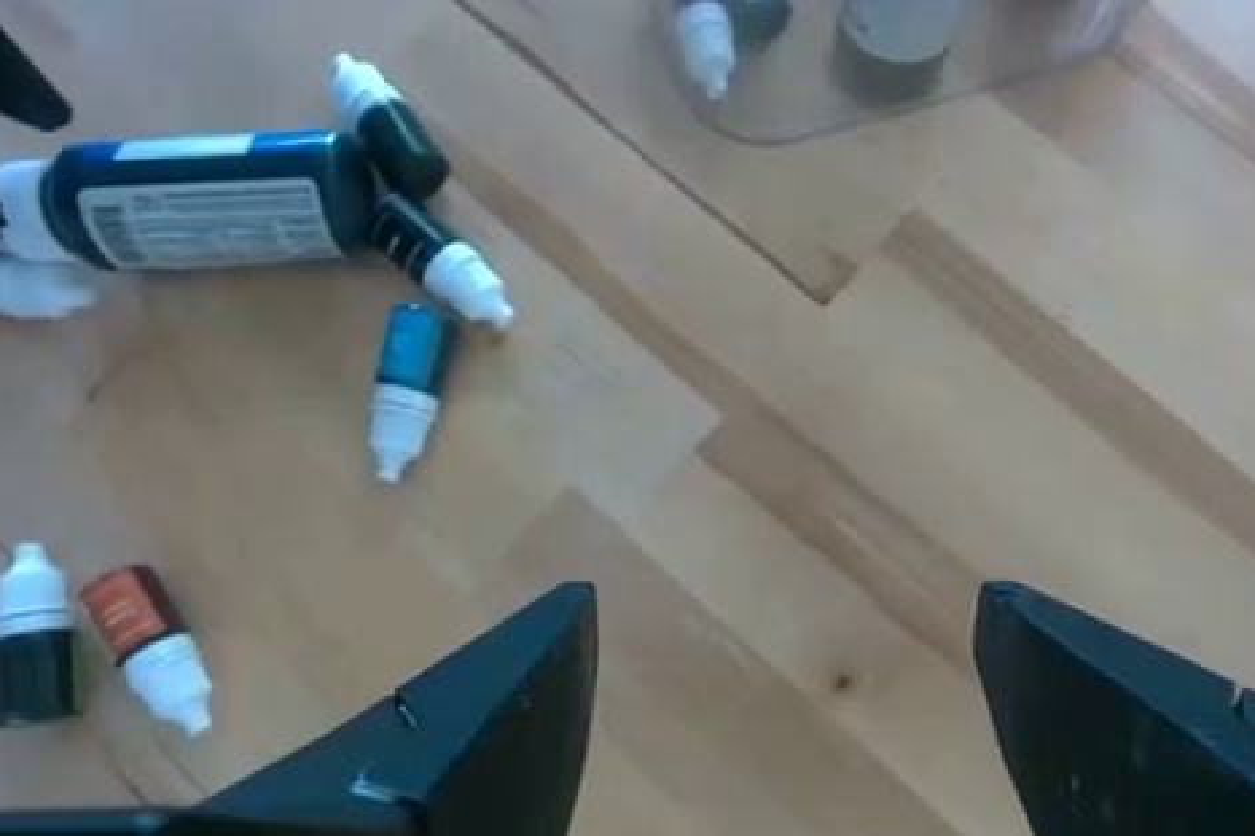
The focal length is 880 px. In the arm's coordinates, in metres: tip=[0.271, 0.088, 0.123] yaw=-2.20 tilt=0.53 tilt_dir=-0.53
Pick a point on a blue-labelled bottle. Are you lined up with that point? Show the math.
Blue-labelled bottle: at (210, 200)
Where the gripper would land: (794, 628)
Error right in the image ≈ -0.154 m
Error up in the image ≈ 0.112 m
Image right, in the arm's axes = (cos(yaw), sin(yaw)) = (cos(-2.20), sin(-2.20)) = (-0.589, -0.808)
Image up, in the arm's axes = (-sin(yaw), cos(yaw)) = (0.808, -0.589)
Move = error right × image right + error up × image up = -0.154 × (-0.589, -0.808) + 0.112 × (0.808, -0.589) = (0.181, 0.058) m
Goal = tip + move = (0.271, 0.088) + (0.181, 0.058) = (0.452, 0.146) m
Distance to move = √(0.181² + 0.058²) = 0.190 m
Lined up (within 0.02 m)? 0.190 ≥ 0.02, so no
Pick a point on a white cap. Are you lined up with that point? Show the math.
White cap: at (401, 407)
Where the gripper would land: (794, 628)
Error right in the image ≈ -0.106 m
Error up in the image ≈ 0.059 m
Image right, in the arm's axes = (cos(yaw), sin(yaw)) = (cos(-2.20), sin(-2.20)) = (-0.589, -0.808)
Image up, in the arm's axes = (-sin(yaw), cos(yaw)) = (0.808, -0.589)
Move = error right × image right + error up × image up = -0.106 × (-0.589, -0.808) + 0.059 × (0.808, -0.589) = (0.110, 0.051) m
Goal = tip + move = (0.271, 0.088) + (0.110, 0.051) = (0.381, 0.139) m
Distance to move = √(0.110² + 0.051²) = 0.121 m
Lined up (within 0.02 m)? 0.121 ≥ 0.02, so no
